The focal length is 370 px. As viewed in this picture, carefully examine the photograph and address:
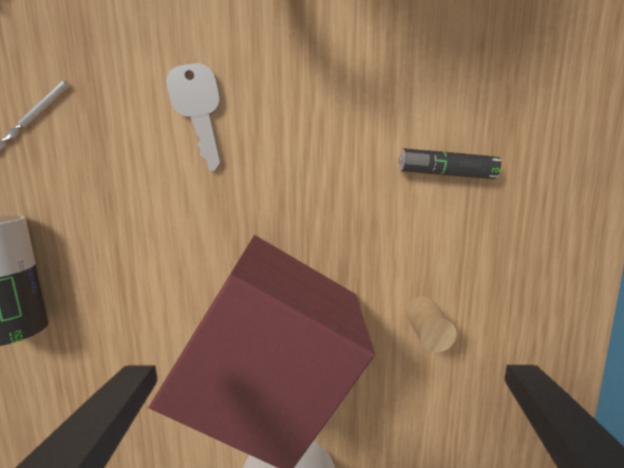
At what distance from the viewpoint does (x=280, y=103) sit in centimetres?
16.1

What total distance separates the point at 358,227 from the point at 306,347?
0.068m

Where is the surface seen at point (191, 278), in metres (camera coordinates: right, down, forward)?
(-0.057, 0.021, 0.179)

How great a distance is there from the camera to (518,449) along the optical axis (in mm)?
205

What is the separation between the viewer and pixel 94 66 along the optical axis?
15.7cm

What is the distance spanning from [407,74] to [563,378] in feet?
0.596

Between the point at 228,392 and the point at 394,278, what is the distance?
0.092 meters

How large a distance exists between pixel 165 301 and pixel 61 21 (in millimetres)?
124

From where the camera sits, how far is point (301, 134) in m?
0.164

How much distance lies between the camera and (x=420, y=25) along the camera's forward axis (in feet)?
0.504

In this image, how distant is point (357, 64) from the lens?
15.7 cm

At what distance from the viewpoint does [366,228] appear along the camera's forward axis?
17.4 centimetres

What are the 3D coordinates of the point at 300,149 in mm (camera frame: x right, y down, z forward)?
(-5, -38, 165)

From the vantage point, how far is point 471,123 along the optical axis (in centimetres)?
16.3

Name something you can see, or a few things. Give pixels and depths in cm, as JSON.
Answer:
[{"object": "cylinder", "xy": [431, 324], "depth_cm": 15.9}, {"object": "cube", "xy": [268, 358], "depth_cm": 12.6}, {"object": "key", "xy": [197, 105], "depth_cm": 15.7}, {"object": "battery", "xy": [449, 164], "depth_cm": 15.7}]
